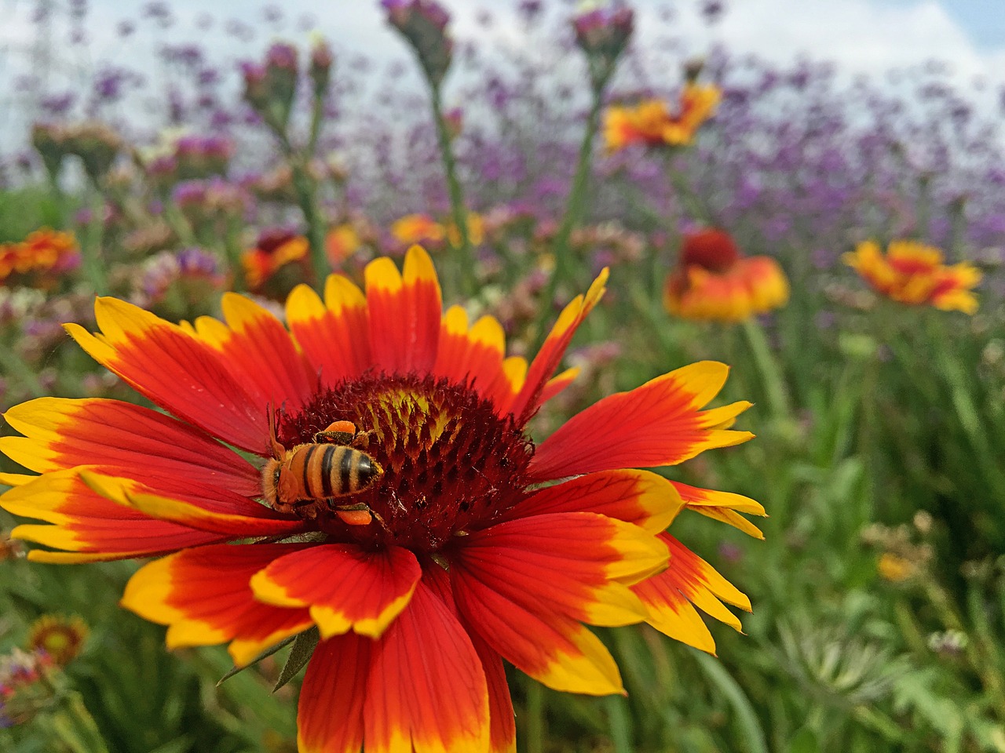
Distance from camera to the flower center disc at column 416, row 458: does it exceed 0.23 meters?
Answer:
no
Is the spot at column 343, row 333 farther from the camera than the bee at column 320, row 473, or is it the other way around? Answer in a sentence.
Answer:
Comparing how far the spot at column 343, row 333 and the bee at column 320, row 473 are from the camera, the farther is the spot at column 343, row 333.
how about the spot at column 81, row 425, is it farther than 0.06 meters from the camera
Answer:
yes
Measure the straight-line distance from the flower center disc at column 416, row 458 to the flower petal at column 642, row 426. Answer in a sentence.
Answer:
In the real scene, the flower center disc at column 416, row 458 and the flower petal at column 642, row 426 are separated by 0.026 meters, point to point.
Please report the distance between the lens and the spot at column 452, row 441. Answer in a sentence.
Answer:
The distance from the camera to the spot at column 452, row 441 comes out to 0.106 meters.
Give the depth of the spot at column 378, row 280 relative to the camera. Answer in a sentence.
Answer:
In camera coordinates, the spot at column 378, row 280 has a depth of 0.126 meters.
